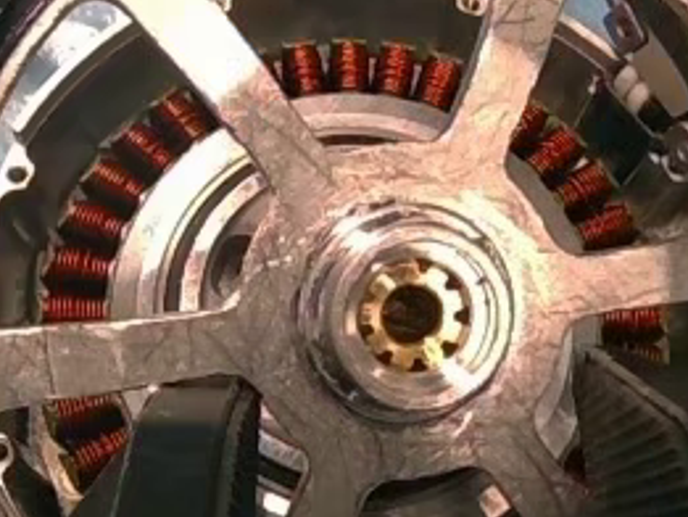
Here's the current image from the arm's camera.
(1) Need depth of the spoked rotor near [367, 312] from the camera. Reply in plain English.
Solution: Along the camera's viewing axis, the spoked rotor near [367, 312] is 9.4 centimeters out.
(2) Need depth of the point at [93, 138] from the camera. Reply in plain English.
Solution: Along the camera's viewing axis, the point at [93, 138] is 11.2 centimeters out.
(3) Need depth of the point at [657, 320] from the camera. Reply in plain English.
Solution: Along the camera's viewing axis, the point at [657, 320] is 10.3 centimeters out.
